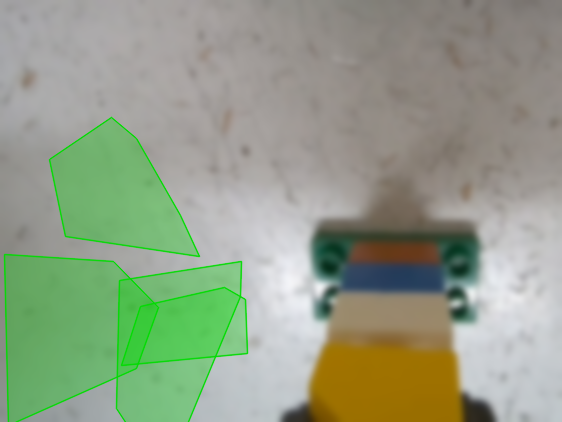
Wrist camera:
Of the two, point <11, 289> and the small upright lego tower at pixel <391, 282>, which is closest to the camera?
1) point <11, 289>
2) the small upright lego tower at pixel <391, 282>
2
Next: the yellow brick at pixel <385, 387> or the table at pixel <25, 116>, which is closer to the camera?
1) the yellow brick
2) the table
1
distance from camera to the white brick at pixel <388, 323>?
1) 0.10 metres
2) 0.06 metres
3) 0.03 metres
1
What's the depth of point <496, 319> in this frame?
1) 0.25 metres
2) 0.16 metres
2
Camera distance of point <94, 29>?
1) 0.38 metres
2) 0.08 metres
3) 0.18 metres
3
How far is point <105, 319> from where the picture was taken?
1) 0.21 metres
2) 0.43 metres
1
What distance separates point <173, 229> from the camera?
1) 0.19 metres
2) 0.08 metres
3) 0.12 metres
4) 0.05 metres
1
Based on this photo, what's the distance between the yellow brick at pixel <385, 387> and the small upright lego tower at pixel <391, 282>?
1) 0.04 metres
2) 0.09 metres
1
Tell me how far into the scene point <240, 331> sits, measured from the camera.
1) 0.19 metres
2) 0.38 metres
1
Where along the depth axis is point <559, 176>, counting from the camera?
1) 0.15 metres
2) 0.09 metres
1
